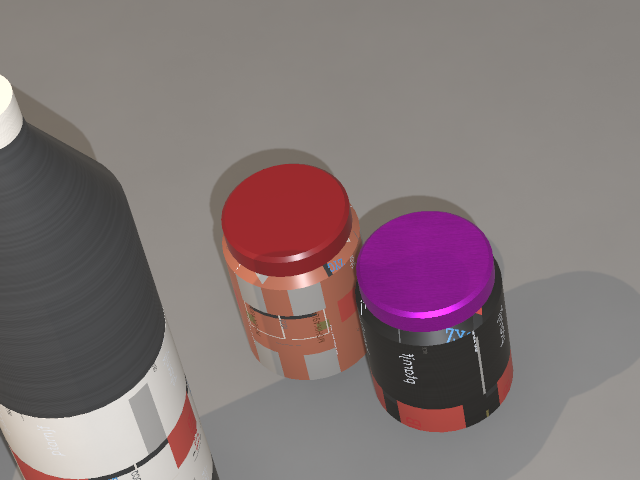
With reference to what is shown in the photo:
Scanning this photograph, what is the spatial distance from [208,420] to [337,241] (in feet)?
0.429

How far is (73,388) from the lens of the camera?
0.891m

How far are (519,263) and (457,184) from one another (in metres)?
0.068

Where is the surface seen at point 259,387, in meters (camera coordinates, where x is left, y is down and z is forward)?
(0.032, 0.077, 1.094)

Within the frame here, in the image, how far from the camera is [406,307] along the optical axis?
98.8 cm

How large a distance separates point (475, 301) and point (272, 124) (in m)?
0.264

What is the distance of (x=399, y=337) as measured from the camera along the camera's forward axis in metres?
1.000

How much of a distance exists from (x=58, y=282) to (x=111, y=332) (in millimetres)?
44

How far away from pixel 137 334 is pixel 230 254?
0.506ft

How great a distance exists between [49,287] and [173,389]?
11.9 centimetres

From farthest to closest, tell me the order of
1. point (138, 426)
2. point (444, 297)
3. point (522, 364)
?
point (522, 364) > point (444, 297) > point (138, 426)

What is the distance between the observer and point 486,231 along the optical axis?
1.139 metres

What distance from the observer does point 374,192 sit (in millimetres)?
1169

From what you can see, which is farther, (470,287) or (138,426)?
(470,287)

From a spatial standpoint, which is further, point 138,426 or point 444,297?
point 444,297

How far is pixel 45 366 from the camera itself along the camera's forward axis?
87.7cm

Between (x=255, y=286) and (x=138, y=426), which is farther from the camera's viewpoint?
(x=255, y=286)

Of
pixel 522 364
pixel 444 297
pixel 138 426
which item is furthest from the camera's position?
pixel 522 364

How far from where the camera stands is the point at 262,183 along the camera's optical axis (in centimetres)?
104.7

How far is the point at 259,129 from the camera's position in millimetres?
1213

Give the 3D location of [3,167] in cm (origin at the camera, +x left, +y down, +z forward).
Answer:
(12.5, -2.9, 82.4)

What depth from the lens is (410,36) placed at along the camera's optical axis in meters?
1.243

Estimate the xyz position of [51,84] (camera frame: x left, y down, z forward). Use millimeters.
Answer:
(162, -94, 1261)
